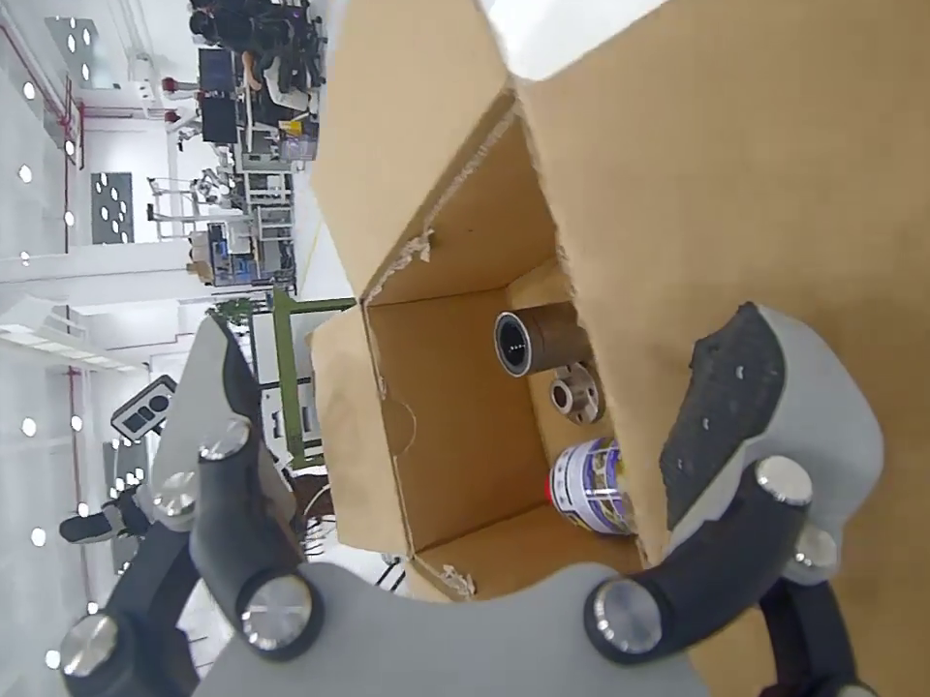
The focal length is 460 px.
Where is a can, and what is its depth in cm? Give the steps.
Position in the image: (591, 483)
Edges: (578, 445), (595, 532)
Span in pixels = √((595 - 578)² + (532 - 445)²) = 89 px
Physical span ≈ 5.8 cm
Distance = focal length × physical span / span in pixels = 460 × 5.8 / 89 = 30.0 cm
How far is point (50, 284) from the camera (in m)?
4.895
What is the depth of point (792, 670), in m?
0.067
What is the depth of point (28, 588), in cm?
451.4
